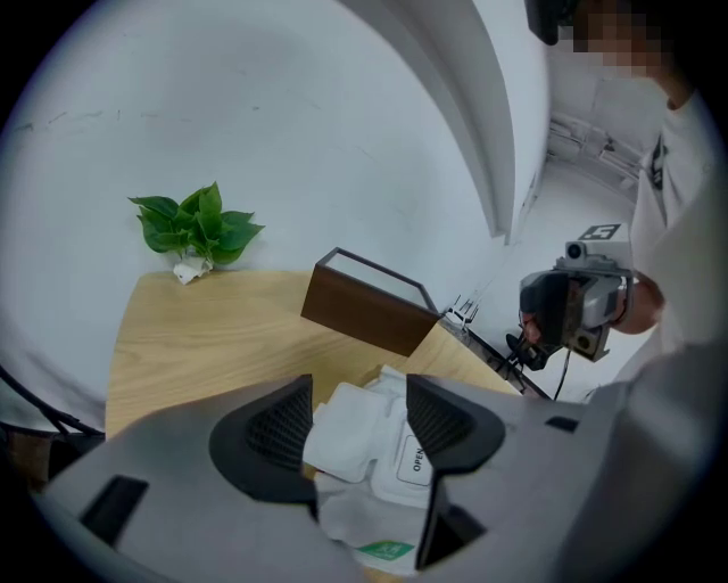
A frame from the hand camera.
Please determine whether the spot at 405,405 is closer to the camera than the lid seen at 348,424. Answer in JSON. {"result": false}
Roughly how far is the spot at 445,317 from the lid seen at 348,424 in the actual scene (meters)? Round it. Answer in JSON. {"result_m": 1.85}
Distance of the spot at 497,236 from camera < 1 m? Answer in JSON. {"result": false}
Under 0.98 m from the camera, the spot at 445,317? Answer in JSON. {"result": false}
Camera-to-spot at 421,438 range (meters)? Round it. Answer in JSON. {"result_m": 0.07}
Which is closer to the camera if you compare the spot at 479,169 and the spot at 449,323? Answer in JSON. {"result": "spot at 479,169"}
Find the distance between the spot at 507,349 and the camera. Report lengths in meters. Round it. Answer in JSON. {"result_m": 2.09}
